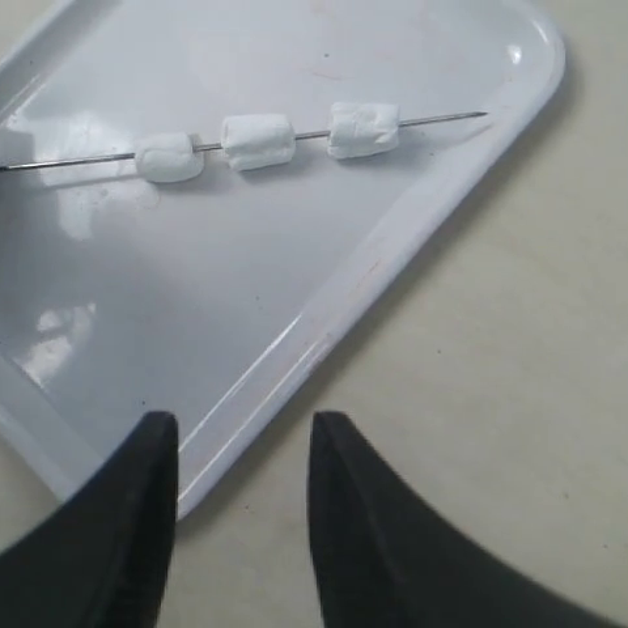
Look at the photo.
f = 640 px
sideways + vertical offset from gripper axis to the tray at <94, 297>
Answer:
59 mm left, 22 mm down.
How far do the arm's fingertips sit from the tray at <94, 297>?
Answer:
About 151 mm.
